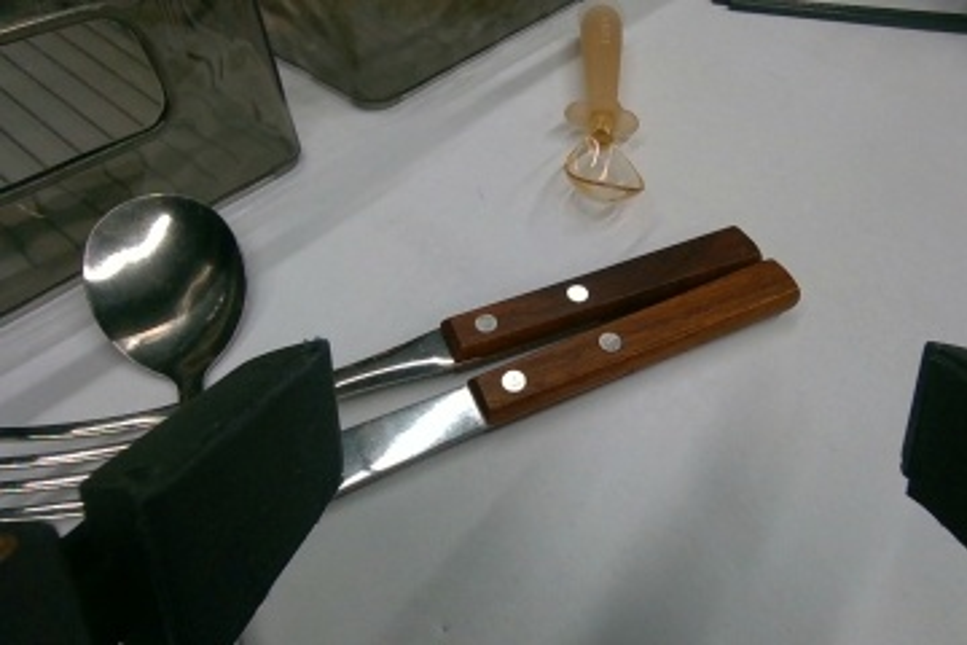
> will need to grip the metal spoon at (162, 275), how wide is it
around 1.7 inches
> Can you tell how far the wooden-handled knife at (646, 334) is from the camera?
around 6.1 inches
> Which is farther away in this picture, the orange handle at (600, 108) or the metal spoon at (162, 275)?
the orange handle
